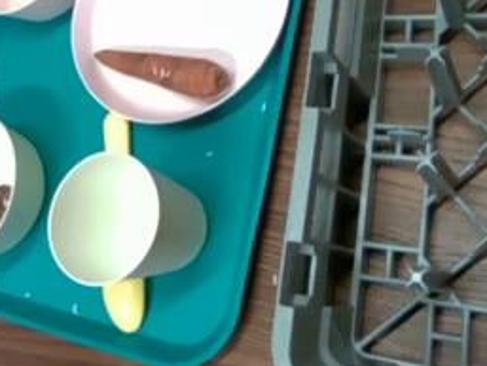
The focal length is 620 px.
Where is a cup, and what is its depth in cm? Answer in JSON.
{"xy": [126, 219], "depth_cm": 37.0}
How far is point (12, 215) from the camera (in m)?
0.445
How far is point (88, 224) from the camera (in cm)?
37.1
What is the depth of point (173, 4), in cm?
48.4
